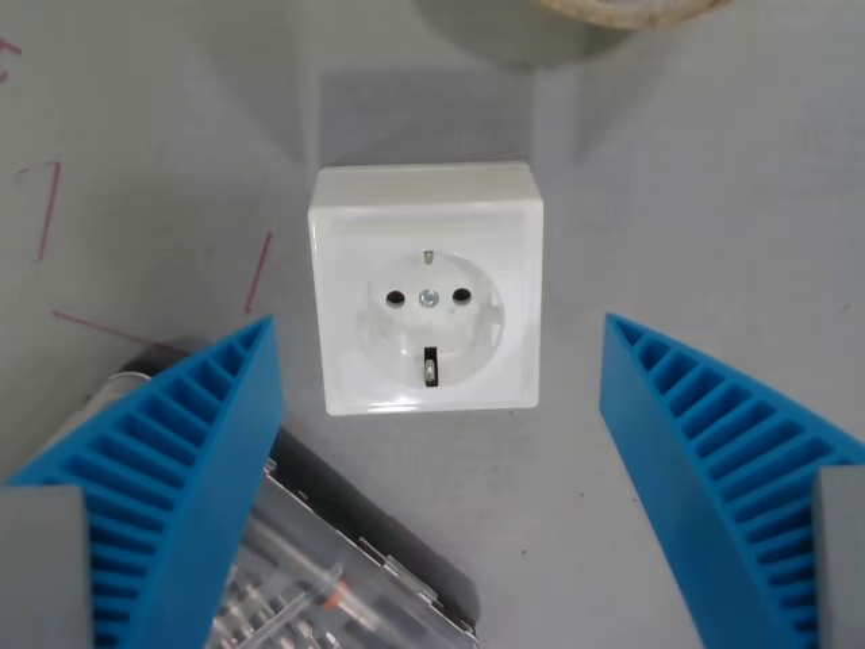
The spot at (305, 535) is 16 mm above the table.
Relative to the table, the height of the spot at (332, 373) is 48 mm.
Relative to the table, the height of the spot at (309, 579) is 18 mm.
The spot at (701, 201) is 0 mm above the table.
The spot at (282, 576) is 18 mm above the table.
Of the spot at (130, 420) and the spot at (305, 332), the spot at (130, 420) is higher.
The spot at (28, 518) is 175 mm above the table.
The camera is 249 mm above the table.
